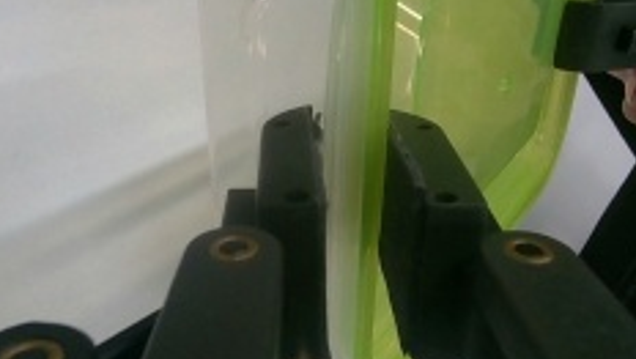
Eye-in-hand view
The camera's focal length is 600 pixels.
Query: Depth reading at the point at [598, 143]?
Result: It's about 0.482 meters away.
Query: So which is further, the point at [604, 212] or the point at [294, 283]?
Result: The point at [604, 212] is further away.
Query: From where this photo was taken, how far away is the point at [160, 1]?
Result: 0.225 meters.
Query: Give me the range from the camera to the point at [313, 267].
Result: Its depth is about 0.080 meters.
